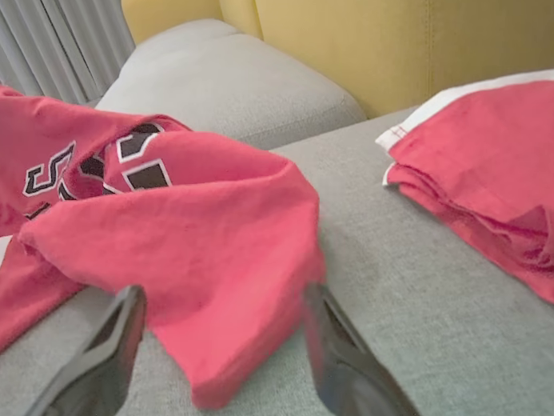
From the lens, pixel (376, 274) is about 0.212 meters away.
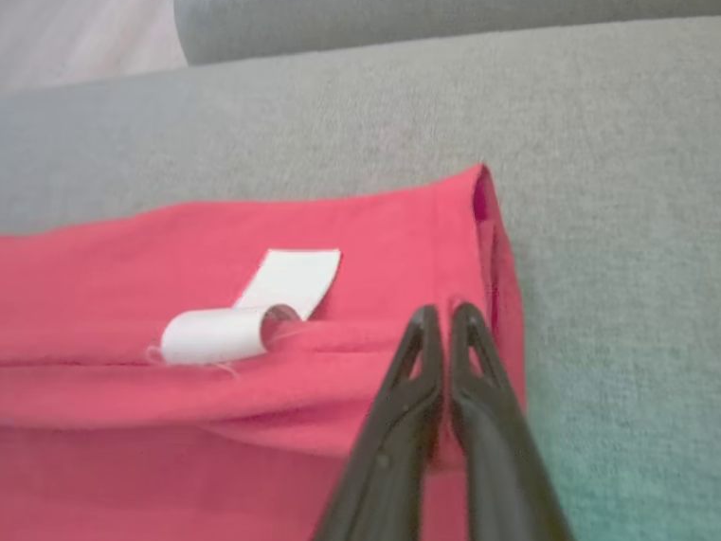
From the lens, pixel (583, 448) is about 0.120 meters away.
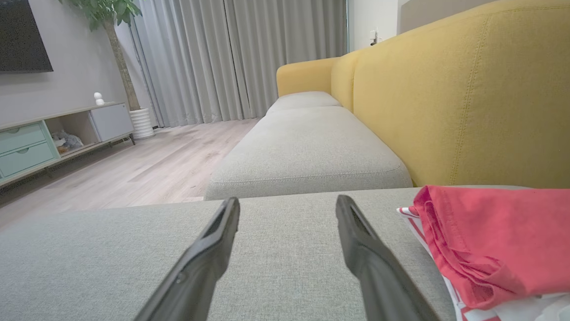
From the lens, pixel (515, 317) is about 0.149 meters away.
